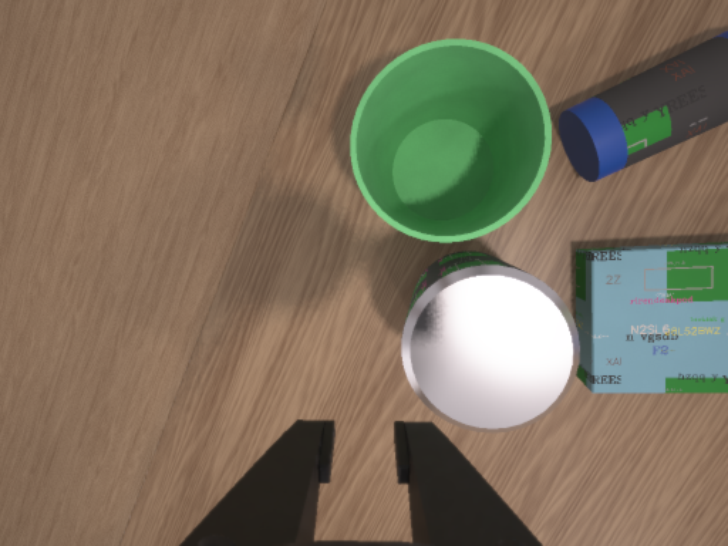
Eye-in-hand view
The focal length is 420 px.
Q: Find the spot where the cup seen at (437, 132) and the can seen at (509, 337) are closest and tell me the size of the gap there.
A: 1.1 centimetres
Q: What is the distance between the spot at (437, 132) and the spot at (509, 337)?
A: 15.0 centimetres
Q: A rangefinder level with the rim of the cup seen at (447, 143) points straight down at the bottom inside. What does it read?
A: 9.0 centimetres
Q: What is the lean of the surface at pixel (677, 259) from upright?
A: 90 deg
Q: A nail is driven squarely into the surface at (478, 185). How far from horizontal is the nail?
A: 90 deg
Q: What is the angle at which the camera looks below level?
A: 79 deg
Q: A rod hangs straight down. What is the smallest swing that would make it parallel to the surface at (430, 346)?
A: 90 deg
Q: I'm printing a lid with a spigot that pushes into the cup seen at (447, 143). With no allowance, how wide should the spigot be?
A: 8.0 centimetres
